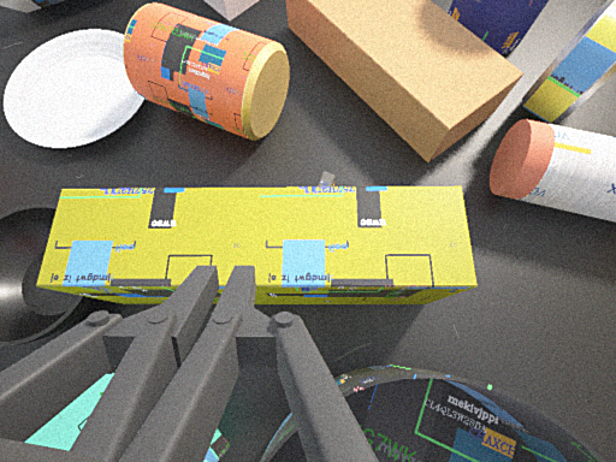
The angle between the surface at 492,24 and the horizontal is 90°.
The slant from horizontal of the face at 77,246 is 0°.
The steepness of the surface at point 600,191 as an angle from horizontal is 55°.
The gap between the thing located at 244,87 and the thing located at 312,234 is 0.069 m.
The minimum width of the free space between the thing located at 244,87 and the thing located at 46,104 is 0.006 m.
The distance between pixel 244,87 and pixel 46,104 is 0.216 m.
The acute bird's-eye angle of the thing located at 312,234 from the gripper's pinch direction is 0°.
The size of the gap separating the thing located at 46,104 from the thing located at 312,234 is 0.090 m.
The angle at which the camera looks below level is 71°.
